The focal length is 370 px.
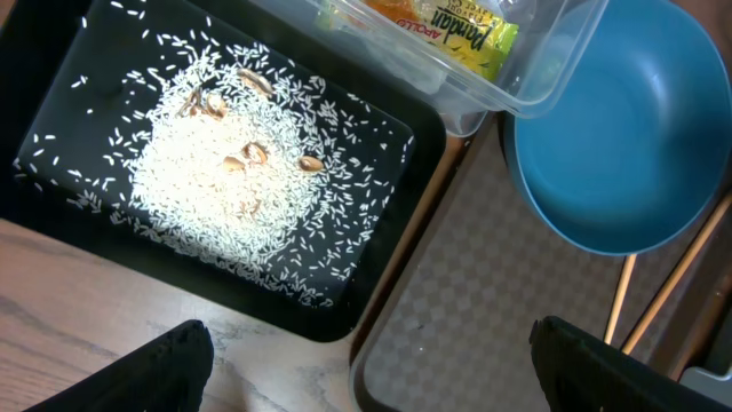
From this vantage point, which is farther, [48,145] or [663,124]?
[663,124]

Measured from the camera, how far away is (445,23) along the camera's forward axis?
0.860 feet

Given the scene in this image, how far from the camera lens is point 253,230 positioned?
0.937ft

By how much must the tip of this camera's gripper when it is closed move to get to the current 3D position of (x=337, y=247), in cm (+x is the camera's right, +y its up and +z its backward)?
(-2.4, 0.1, -20.5)

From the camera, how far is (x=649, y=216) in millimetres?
324

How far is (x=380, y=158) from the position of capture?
30.1 centimetres

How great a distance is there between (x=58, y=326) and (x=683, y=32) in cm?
53.5

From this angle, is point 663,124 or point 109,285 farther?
point 663,124

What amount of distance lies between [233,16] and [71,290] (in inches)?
9.08

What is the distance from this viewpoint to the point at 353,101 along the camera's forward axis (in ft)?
0.96

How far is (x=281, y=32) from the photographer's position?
263 millimetres

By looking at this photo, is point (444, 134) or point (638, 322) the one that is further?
point (638, 322)

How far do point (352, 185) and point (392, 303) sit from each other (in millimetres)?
105

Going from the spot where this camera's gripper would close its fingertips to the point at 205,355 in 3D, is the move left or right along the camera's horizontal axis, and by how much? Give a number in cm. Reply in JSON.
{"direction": "left", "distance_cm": 4.1}

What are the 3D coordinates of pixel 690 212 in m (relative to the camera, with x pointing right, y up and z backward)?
(0.270, -0.004, -0.309)

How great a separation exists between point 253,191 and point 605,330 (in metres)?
0.36

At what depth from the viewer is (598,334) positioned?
1.185ft

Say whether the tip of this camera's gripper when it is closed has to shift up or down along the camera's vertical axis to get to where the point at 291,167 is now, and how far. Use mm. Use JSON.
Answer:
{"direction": "up", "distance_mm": 64}

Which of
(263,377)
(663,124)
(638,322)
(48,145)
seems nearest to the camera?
(48,145)

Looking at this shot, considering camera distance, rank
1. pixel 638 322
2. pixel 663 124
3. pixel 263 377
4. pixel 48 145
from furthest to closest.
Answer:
pixel 638 322, pixel 663 124, pixel 263 377, pixel 48 145

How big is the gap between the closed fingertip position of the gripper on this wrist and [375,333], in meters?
0.23

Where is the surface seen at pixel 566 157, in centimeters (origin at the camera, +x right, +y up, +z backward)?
(17.8, 4.5, -33.2)

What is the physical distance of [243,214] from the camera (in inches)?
11.13

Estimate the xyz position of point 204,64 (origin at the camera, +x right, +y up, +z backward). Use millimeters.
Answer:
(-120, 103, -268)

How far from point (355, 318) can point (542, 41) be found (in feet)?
0.79

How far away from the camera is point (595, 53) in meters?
0.32

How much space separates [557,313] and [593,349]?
1.046ft
